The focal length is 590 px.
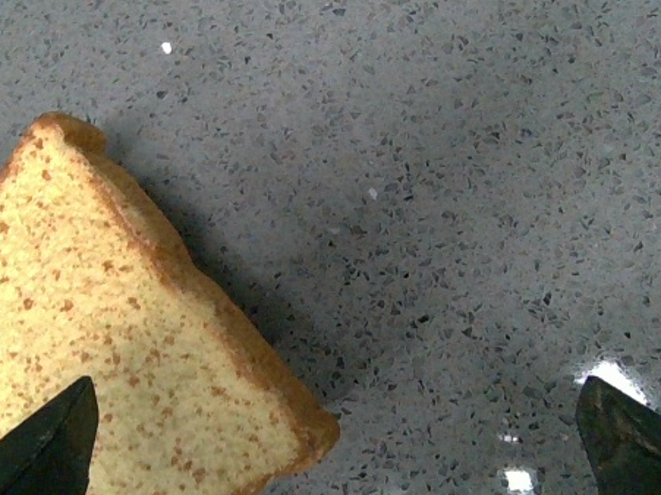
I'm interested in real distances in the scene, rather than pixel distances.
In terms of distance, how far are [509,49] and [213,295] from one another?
0.11 meters

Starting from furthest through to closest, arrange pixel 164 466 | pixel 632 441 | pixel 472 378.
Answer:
pixel 472 378, pixel 164 466, pixel 632 441

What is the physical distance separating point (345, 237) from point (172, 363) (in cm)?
6.4

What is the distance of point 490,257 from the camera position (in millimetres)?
168

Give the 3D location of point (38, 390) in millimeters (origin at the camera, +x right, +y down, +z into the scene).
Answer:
(-78, 39, 149)

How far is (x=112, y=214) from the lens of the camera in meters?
0.14

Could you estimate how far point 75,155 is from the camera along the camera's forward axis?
14.9cm

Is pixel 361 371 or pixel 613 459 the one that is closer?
pixel 613 459

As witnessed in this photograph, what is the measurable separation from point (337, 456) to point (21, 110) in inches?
6.35

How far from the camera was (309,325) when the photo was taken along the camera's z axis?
6.83 inches

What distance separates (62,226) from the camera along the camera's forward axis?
0.489 feet

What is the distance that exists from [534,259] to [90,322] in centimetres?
12.1

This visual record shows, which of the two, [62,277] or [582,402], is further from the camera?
[62,277]

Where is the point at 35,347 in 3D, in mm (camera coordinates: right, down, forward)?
(-79, 27, 150)

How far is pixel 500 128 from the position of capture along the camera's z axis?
172 mm

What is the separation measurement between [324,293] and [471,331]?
0.04 metres

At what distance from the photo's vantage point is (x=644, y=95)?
6.56 inches

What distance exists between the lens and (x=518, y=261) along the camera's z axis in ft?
0.55

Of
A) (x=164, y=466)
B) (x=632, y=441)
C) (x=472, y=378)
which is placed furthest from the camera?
(x=472, y=378)

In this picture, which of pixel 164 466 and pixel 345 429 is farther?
pixel 345 429

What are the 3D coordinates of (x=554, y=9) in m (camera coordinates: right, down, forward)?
(0.064, -0.068, 0.174)

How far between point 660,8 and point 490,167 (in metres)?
0.06

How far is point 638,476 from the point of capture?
0.09m
